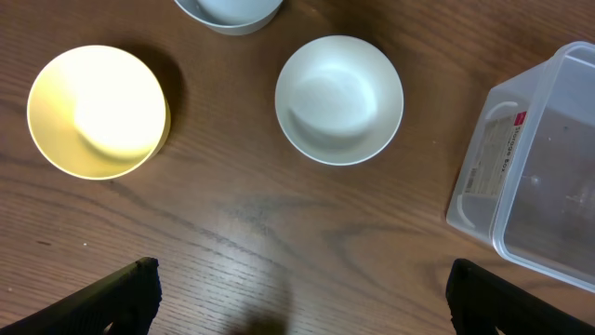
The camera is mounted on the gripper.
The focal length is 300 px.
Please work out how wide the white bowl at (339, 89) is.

121 millimetres.

